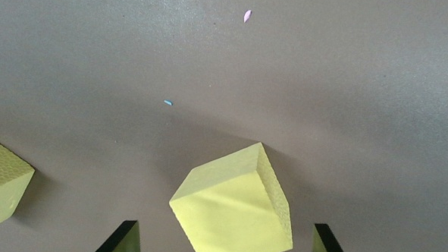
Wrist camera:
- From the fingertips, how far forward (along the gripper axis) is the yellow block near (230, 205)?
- 26 mm.
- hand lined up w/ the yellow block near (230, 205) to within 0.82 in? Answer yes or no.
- Yes.
